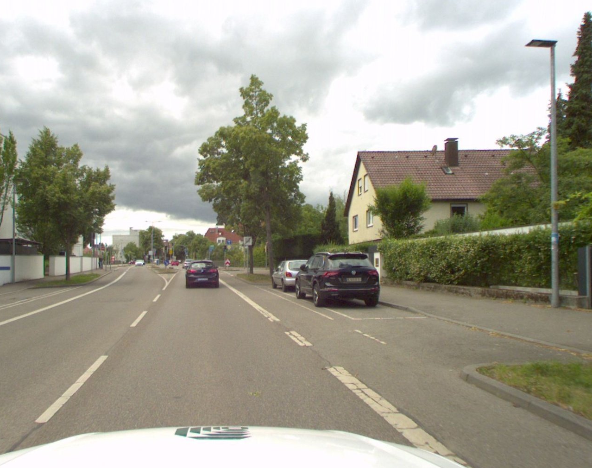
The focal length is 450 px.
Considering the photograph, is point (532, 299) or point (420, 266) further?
point (420, 266)

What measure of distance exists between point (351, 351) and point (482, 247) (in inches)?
323

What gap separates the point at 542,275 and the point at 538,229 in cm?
120

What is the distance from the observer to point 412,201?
26258 millimetres

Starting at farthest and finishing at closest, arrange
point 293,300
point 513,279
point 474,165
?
1. point 474,165
2. point 293,300
3. point 513,279

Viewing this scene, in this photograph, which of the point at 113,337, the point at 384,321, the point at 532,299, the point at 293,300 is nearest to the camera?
the point at 113,337

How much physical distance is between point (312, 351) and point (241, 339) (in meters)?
1.59

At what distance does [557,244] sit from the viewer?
11702 mm

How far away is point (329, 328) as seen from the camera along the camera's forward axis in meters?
9.69

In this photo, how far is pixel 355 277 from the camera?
1348 centimetres

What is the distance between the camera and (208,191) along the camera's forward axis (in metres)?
31.5

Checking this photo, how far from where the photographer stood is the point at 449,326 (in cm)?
1024

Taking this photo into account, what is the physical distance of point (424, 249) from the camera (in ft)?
56.4

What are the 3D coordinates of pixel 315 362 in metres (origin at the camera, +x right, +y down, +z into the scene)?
(0.22, 1.85, 6.65)

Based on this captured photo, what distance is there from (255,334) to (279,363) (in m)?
2.64

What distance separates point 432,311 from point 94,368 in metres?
9.05

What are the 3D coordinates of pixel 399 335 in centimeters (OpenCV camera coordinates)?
(185, 191, 902)

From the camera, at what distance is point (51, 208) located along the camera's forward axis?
23944mm

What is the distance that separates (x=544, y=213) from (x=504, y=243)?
280 centimetres

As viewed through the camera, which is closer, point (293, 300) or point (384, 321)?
point (384, 321)

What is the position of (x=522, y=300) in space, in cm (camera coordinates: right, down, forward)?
(556, 172, 1283)

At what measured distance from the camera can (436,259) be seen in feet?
54.0

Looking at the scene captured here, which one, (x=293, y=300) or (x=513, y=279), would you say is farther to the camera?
(x=293, y=300)
